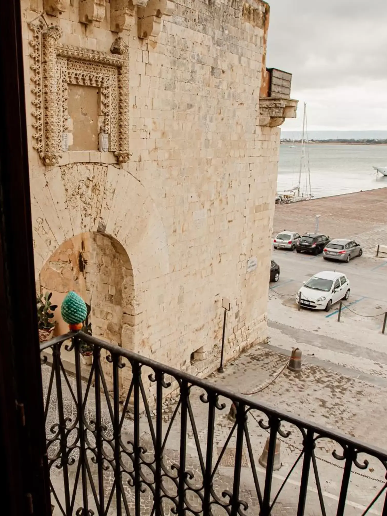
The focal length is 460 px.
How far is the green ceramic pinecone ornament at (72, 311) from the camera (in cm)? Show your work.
Opposite edges: (73, 291), (73, 331)
True size ≈ 26.6 cm
Size in pixels = 331 - 291 = 40 px
Depth = focal length × true size / size in pixels = 460 × 26.6 / 40 = 305.9 cm
